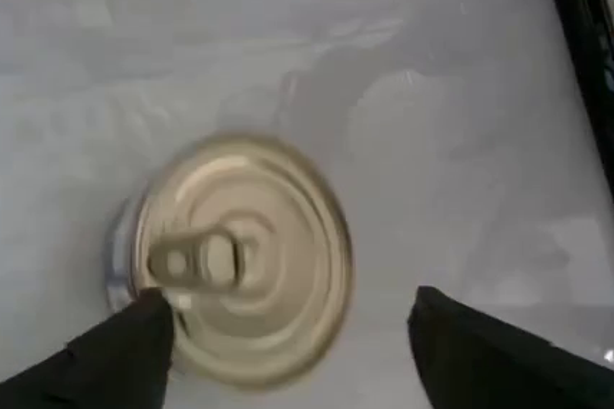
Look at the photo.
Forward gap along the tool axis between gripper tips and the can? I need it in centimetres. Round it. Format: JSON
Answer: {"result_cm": 4}
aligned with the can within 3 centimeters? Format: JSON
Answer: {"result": true}
